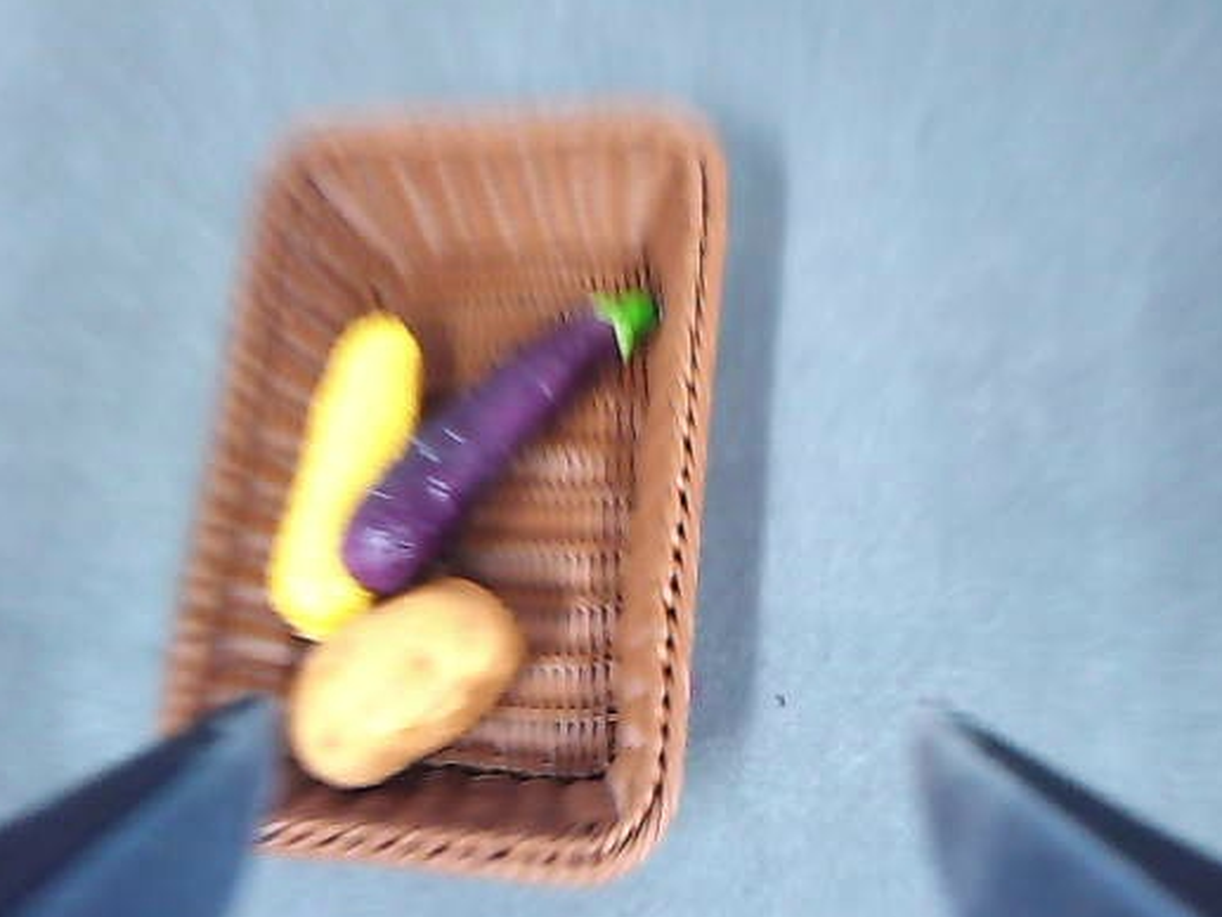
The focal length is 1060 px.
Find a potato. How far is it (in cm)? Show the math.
Pixel: (407, 684)
Edge pixels: (289, 744), (515, 619)
Apparent size = sqrt((515 - 289)^2 + (744 - 619)^2) = 258 px
True size: about 9.0 cm
Distance from the camera = focal length * true size / apparent size = 1060 * 9.0 / 258 = 37.0 cm
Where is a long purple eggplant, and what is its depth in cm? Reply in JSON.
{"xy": [471, 447], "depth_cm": 38.2}
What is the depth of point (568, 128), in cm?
41.0
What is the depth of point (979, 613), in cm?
40.9
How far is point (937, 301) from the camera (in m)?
0.445
